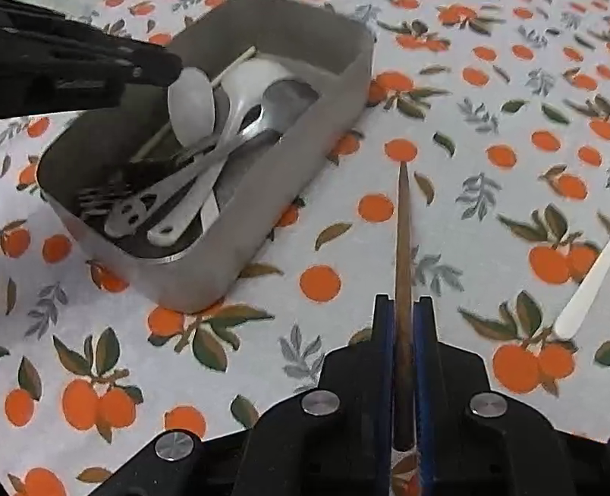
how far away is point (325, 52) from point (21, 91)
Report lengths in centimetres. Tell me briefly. About 23.8 cm apart.
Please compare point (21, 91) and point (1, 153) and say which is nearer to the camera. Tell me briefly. Point (21, 91), it seems.
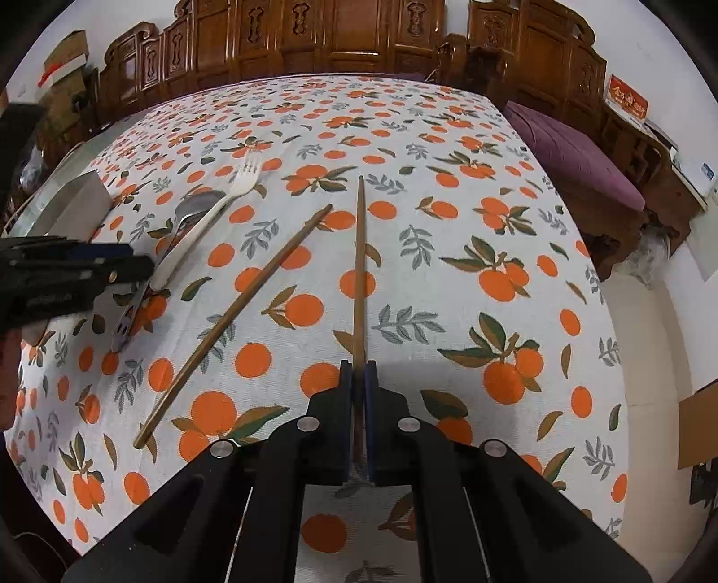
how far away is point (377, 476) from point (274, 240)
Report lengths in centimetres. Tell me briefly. About 16.2 cm apart.
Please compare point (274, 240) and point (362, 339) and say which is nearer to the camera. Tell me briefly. Point (362, 339), it seems.
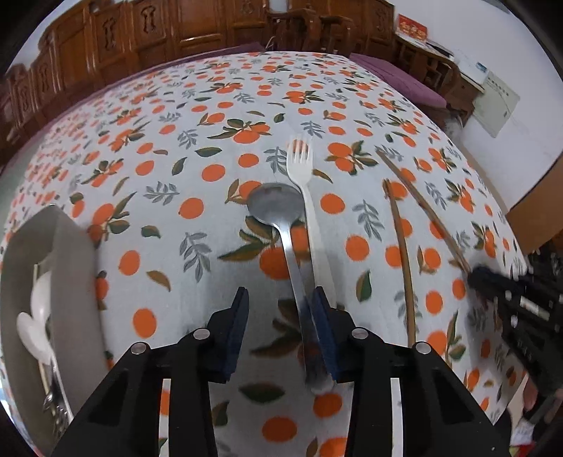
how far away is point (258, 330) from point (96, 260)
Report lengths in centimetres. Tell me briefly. About 15.0 cm apart.
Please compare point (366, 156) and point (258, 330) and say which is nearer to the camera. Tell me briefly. Point (258, 330), it seems.
